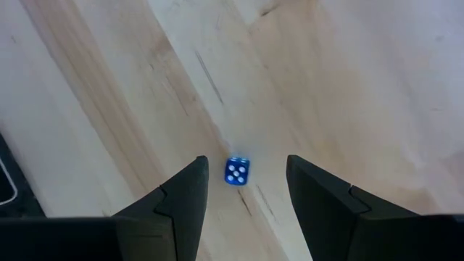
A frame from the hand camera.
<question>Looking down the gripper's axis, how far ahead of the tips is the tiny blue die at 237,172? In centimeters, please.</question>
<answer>2.3cm</answer>
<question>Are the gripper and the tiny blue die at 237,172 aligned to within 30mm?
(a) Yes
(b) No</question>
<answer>a</answer>
